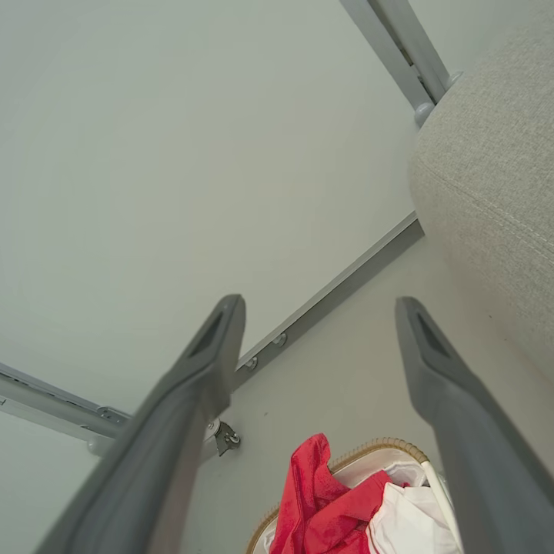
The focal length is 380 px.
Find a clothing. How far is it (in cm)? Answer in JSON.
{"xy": [325, 508], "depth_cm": 46.5}
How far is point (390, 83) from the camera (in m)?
0.618
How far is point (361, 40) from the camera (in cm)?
57.7
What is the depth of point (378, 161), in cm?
69.2
